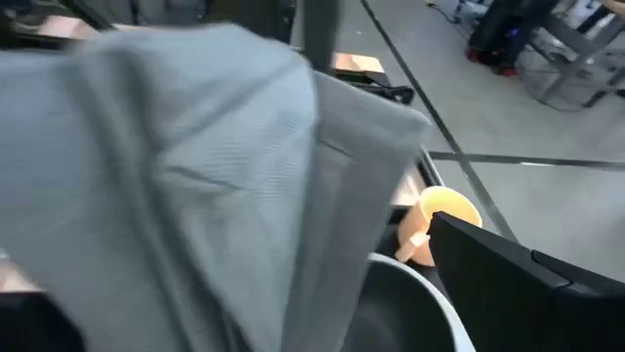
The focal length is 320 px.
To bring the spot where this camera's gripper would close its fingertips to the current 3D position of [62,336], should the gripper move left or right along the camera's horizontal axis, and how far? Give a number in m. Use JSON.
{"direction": "left", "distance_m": 0.040}

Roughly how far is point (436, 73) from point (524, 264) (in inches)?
120.69

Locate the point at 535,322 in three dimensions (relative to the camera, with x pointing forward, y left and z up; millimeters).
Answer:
(65, -46, -30)

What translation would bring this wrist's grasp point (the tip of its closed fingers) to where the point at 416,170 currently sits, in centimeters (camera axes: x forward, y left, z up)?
(48.6, -18.8, 2.7)

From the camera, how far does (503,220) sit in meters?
1.813

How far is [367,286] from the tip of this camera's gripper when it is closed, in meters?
0.307

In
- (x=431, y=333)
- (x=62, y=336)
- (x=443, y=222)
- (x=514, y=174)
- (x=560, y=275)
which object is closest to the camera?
(x=62, y=336)

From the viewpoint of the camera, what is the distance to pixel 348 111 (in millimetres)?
74

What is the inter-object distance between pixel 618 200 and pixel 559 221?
0.666 m

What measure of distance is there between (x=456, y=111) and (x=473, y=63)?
3.332ft

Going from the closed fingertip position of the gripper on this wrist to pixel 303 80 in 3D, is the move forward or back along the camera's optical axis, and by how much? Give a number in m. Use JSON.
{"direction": "back", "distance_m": 0.039}

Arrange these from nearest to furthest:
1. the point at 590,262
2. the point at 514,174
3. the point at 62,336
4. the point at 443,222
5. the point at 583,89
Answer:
the point at 62,336, the point at 443,222, the point at 590,262, the point at 514,174, the point at 583,89

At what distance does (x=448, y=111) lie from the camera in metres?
2.429

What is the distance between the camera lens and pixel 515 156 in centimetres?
223.1

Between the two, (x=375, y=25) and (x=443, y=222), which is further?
(x=375, y=25)

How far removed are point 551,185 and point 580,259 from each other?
56.4 cm

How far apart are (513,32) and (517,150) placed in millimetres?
1330

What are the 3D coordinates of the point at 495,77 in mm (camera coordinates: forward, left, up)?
(3006, -1766, 925)

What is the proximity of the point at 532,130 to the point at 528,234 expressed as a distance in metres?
1.154

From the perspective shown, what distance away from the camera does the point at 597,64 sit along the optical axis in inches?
110.61

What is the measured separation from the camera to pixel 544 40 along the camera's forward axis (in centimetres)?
297.4

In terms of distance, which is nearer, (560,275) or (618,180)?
(560,275)

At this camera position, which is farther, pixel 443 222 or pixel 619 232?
pixel 619 232

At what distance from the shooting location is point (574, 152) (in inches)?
96.32

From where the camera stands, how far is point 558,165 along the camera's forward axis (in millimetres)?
2282

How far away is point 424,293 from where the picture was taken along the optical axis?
35.5cm

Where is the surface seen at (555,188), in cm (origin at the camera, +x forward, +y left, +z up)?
(210.2, -163.6, -8.9)
